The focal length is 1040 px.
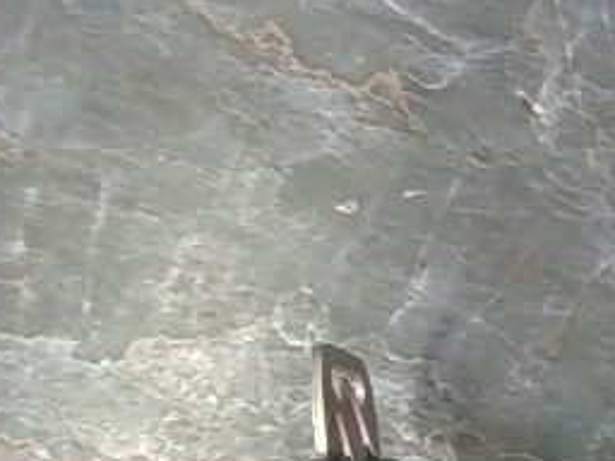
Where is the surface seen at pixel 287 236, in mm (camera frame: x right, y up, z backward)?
(-4, -2, -194)

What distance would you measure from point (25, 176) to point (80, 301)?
0.088ft

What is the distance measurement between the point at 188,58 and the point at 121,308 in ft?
0.160

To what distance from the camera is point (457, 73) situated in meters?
0.188

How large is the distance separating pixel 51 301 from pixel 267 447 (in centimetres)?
5.2

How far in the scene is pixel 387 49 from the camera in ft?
0.628

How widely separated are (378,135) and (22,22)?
0.074 metres

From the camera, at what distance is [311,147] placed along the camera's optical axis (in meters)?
0.194

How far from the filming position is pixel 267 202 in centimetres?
19.5

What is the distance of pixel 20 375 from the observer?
206 mm

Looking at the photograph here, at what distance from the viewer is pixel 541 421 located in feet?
0.589

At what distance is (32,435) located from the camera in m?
0.204

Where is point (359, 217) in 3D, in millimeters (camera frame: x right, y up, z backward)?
(10, 2, -191)

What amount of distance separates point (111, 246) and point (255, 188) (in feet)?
0.100

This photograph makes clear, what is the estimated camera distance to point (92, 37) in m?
0.206

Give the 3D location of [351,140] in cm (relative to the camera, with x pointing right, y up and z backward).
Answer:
(0.8, 1.6, -19.2)

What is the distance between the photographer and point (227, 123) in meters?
0.198
